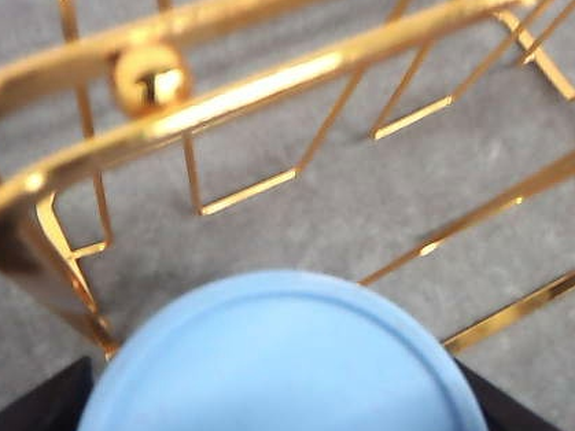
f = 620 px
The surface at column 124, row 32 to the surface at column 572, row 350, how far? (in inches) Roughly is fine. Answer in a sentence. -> distance from the surface at column 124, row 32 to the surface at column 572, row 350 is roughly 9 inches
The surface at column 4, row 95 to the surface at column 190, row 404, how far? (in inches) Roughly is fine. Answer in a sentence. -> distance from the surface at column 4, row 95 to the surface at column 190, row 404 is roughly 2 inches
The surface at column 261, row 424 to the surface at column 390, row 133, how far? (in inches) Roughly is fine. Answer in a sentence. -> distance from the surface at column 261, row 424 to the surface at column 390, row 133 is roughly 8 inches
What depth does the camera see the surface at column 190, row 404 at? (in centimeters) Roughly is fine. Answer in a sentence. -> From where the picture was taken, the surface at column 190, row 404 is about 8 centimeters away.
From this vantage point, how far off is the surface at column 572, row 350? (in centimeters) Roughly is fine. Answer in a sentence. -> The surface at column 572, row 350 lies at roughly 26 centimeters from the camera.
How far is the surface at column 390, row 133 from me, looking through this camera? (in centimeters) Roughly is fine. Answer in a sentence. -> From where the picture was taken, the surface at column 390, row 133 is about 27 centimeters away.
